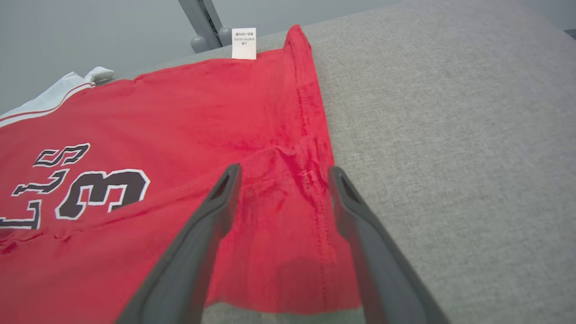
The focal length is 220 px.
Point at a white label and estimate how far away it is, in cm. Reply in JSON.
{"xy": [243, 34], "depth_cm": 22.2}
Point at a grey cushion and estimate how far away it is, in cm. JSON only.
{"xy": [447, 73], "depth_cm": 17.5}
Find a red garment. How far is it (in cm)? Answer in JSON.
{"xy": [155, 131], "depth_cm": 19.5}
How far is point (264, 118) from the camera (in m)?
0.177
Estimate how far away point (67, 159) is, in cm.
19.8
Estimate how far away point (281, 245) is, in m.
0.121
